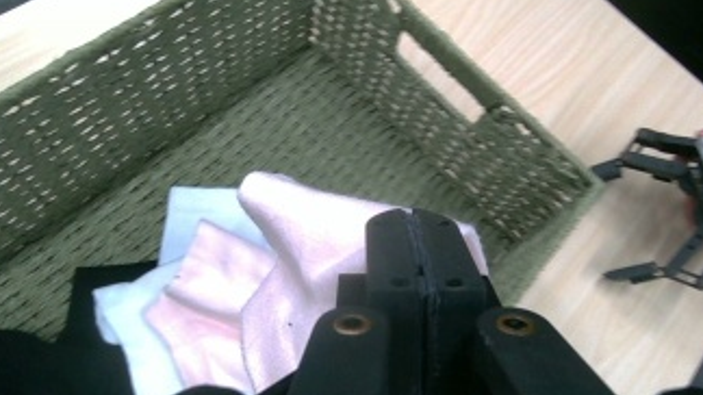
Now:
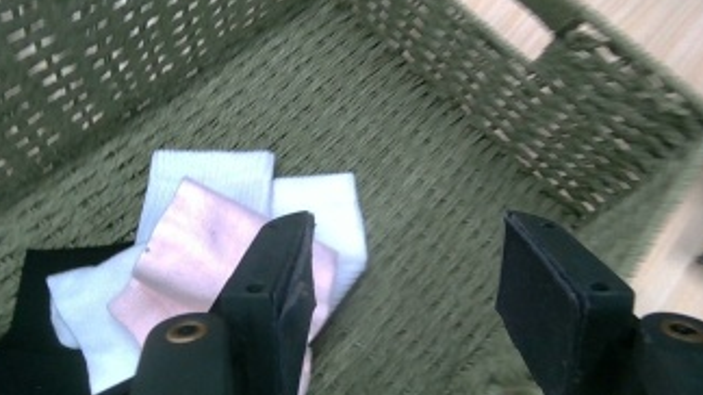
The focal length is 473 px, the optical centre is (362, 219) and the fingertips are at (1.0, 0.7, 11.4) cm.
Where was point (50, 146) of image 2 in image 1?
[89, 182]
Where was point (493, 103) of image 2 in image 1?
[444, 149]
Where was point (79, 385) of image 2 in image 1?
[123, 372]
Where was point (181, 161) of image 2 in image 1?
[193, 196]
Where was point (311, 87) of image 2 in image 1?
[298, 131]
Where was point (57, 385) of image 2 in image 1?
[108, 372]
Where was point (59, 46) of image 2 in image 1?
[104, 114]
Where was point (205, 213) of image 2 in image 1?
[218, 248]
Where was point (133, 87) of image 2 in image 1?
[153, 134]
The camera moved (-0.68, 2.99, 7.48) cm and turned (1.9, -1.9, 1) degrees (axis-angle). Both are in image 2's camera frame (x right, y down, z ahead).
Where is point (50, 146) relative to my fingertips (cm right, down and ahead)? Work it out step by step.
In image 1: (89, 182)
Lens distortion: small
Without the rotation = (89, 182) rotated by (-1.9, 1.9, -1) degrees = (110, 203)
Shift in x = 110 - 50 = 60 px
Pixels from centre = 110 - 362 = -252 px
Depth = (focal length * move right - pixels from centre * move ahead) / shift = (473 * (-0.68) - (-252) * 7.48) / 60 = (-321.64 - (-1884.96)) / 60 = 1563.32 / 60 = 26.1 cm
Right of the camera ≈ -17.4 cm
Down from the camera ≈ -4.1 cm
Offset = (right, down, depth) - fingertips = (-17.4, -4.1, 26.1) - (1.0, 0.7, 11.4) = (-18.4, -4.8, 14.7) cm
Between the fingers? no
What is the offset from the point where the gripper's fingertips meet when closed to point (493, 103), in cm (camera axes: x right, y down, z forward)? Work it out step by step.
In image 1: (444, 149)
Lens distortion: small
Without the rotation = (444, 149) rotated by (-1.9, 1.9, -1) degrees = (459, 163)
Shift in y = 163 - 103 = 60 px
Pixels from centre = 163 - 219 = -56 px
Depth = (focal length * move down - pixels from centre * move ahead) / shift = (473 * 2.99 - (-56) * 7.48) / 60 = (1414.27 - (-418.88)) / 60 = 1833.15 / 60 = 30.6 cm
Right of the camera = (x - centre x) * depth / focal length = (493 - 362) * 30.6 / 473 = 8.5 cm
Down from the camera = (y - centre y) * depth / focal length = (103 - 219) * 30.6 / 473 = -7.5 cm
Offset = (right, down, depth) - fingertips = (8.5, -7.5, 30.6) - (1.0, 0.7, 11.4) = (7.5, -8.2, 19.2) cm
Between the fingers? no
